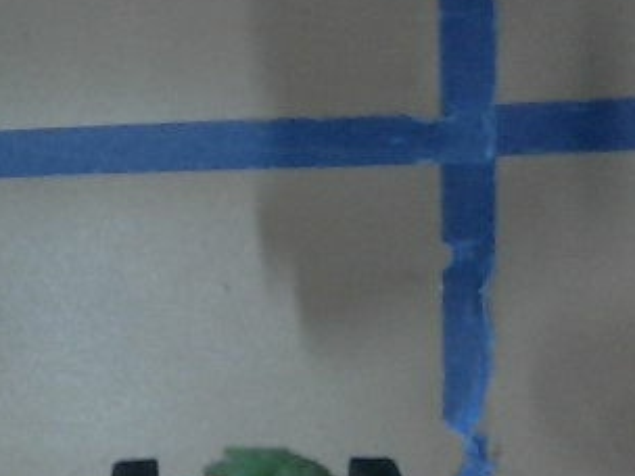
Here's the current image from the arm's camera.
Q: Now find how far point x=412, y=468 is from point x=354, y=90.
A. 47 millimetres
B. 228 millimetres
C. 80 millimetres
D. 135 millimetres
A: C. 80 millimetres
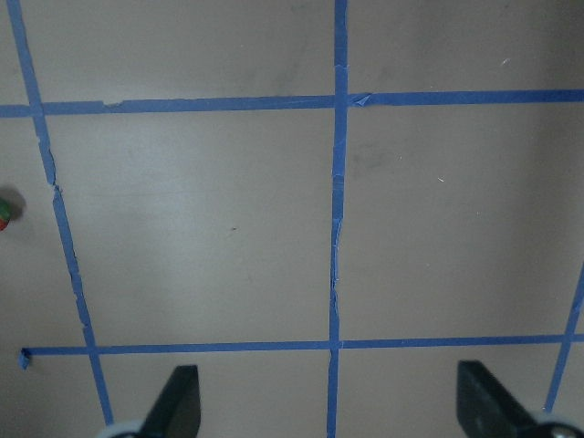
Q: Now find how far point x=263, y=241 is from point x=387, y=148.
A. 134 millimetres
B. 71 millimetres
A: A. 134 millimetres
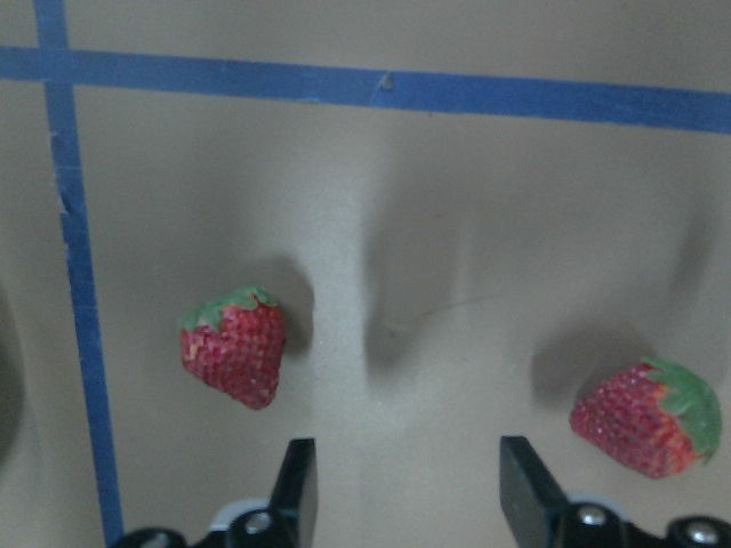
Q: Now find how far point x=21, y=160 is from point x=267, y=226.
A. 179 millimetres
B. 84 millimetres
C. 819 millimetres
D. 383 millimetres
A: B. 84 millimetres
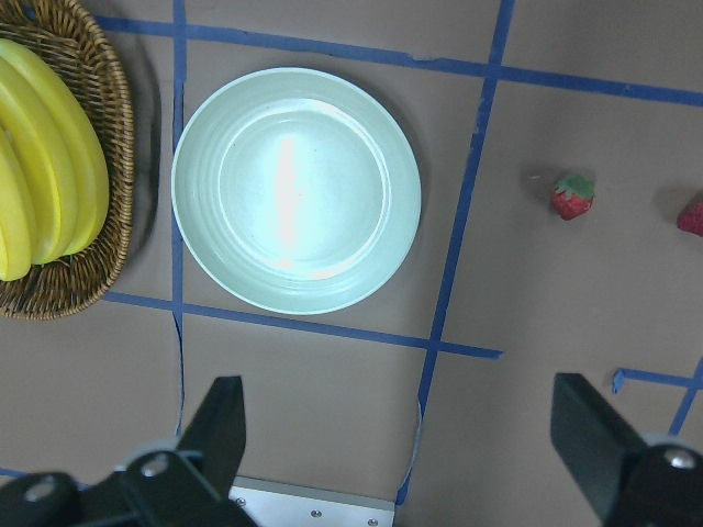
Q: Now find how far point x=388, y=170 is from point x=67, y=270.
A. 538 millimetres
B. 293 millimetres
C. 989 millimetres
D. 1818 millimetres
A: B. 293 millimetres
